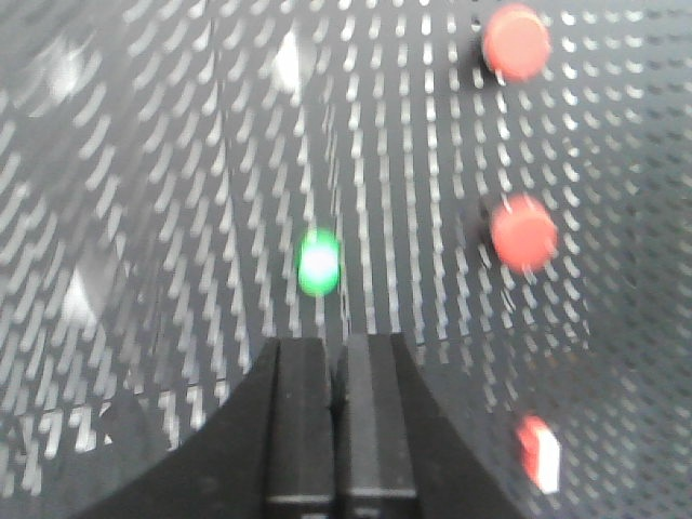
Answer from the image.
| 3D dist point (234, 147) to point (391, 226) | 10.5 cm |
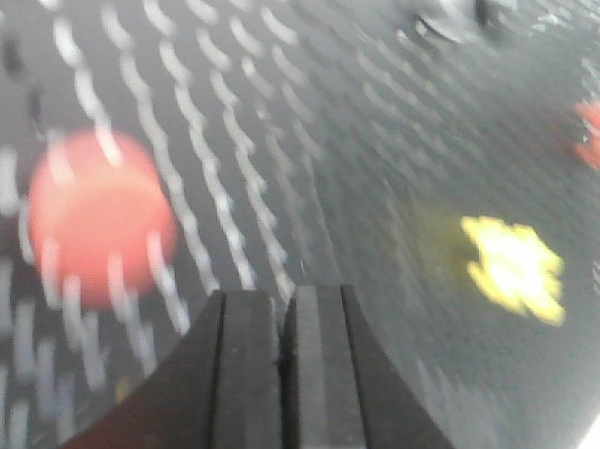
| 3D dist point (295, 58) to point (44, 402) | 16.3 cm |
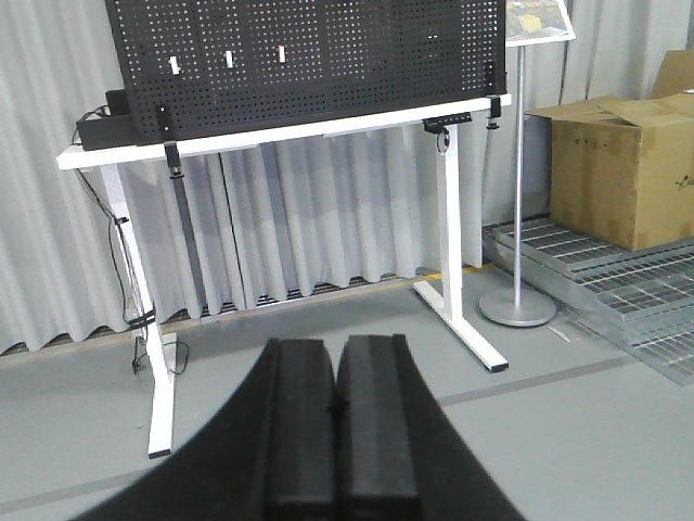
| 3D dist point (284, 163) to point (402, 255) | 66.9 cm |
